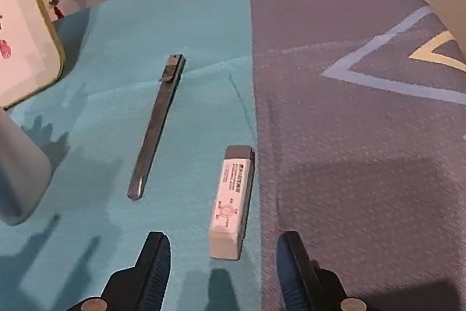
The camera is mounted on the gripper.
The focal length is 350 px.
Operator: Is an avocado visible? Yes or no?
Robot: no
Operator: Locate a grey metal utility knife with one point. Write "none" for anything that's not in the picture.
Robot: (x=156, y=127)
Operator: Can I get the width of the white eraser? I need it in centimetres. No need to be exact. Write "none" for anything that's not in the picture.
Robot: 2 cm
